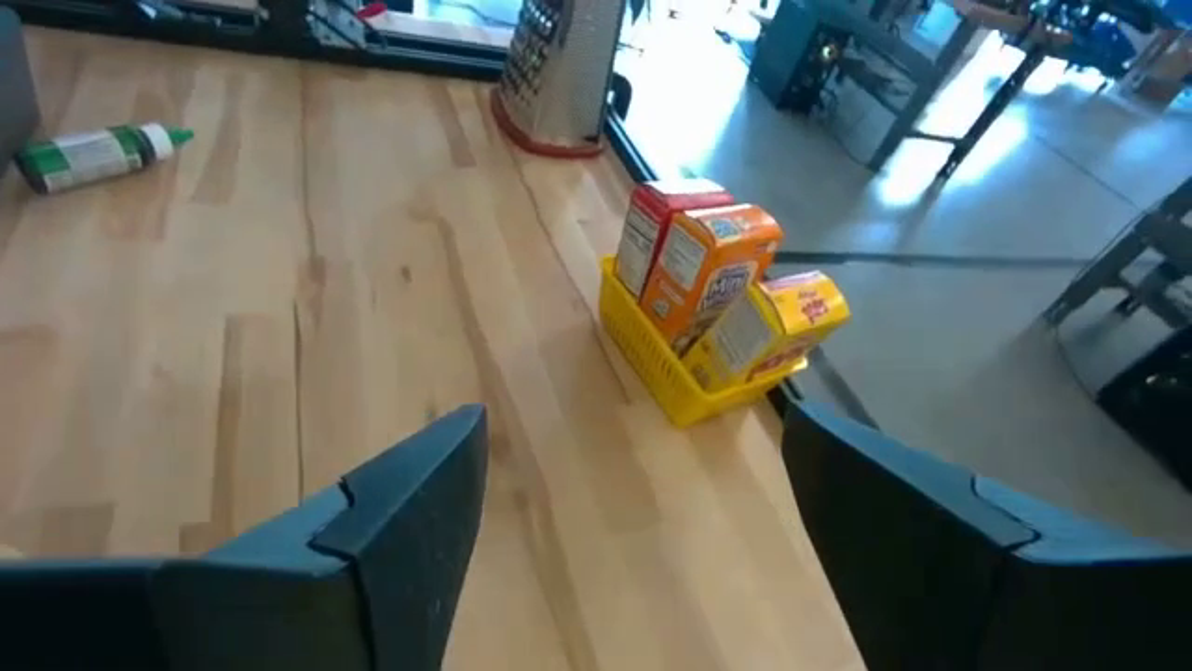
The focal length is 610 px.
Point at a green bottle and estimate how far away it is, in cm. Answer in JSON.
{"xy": [103, 153], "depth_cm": 45.9}
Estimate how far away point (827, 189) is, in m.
2.849
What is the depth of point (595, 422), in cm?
44.4
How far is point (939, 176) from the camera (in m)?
3.330
